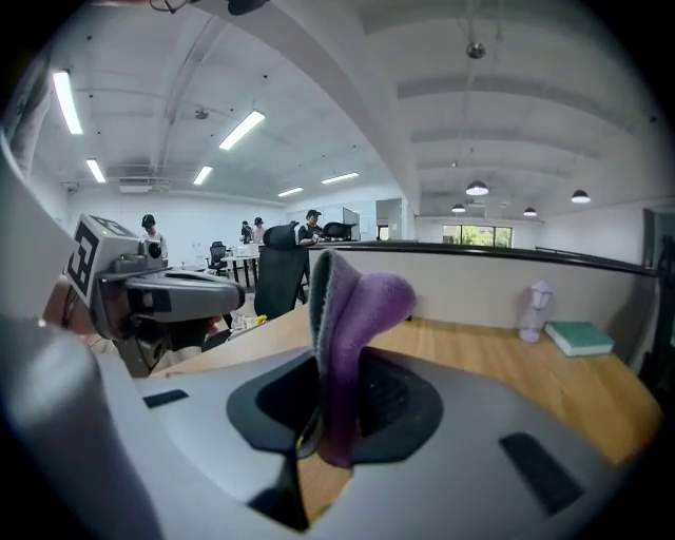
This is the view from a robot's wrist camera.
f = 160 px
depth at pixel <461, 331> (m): 0.40
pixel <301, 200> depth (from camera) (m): 5.41
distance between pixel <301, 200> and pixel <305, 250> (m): 5.22
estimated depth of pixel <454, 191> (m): 4.49
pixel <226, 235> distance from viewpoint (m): 4.70
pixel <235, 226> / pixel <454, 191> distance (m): 7.73
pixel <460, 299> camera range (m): 0.44
